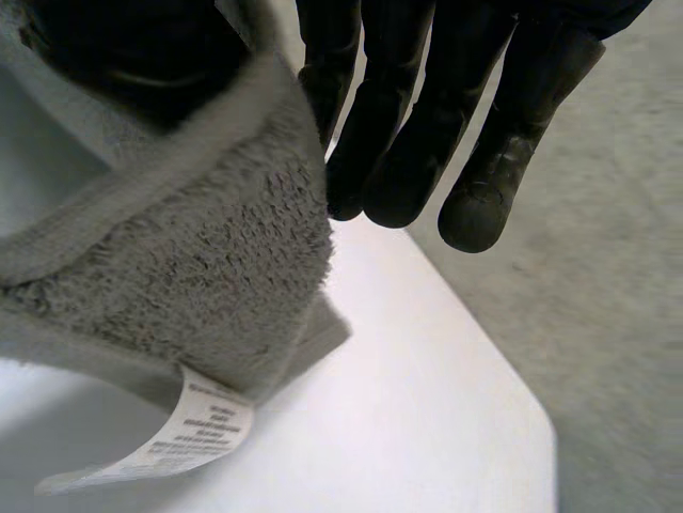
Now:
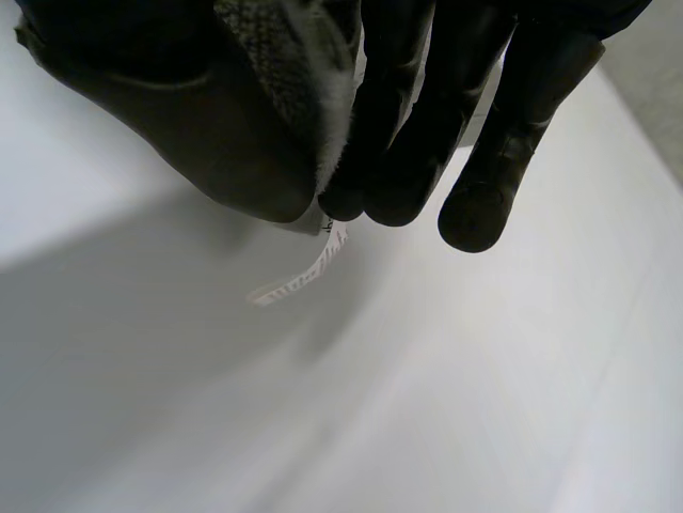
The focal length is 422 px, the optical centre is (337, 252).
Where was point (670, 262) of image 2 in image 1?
[503, 442]
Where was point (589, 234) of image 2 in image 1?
[426, 442]
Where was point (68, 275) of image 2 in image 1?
out of view
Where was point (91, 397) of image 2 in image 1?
out of view
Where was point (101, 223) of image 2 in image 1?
out of view
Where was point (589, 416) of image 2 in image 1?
out of view
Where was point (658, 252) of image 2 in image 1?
[492, 436]
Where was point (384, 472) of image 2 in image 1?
out of view
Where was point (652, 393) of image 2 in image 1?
out of view
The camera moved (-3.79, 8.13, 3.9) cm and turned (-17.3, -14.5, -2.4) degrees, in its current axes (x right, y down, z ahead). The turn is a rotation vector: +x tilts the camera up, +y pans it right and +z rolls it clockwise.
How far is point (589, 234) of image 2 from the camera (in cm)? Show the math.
Match in image 1: (426, 442)
Lens distortion: small
Corrected for the turn = (426, 442) rotated by (17.3, 14.5, 2.4) degrees = (528, 318)
Disparity in y = 318 − 234 = 84 px
Pixels from centre = 318 − 252 = 66 px
Depth = (focal length × move down − pixels from centre × move ahead) ÷ disparity = (422 × 8.13 − 66 × 3.9) ÷ 84 = (3430.86 − 257.4) ÷ 84 = 3173.46 ÷ 84 = 37.8 cm
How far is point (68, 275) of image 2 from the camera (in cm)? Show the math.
Match in image 1: out of view, so can't triangulate
Depth by eye ≈ 15.2 cm
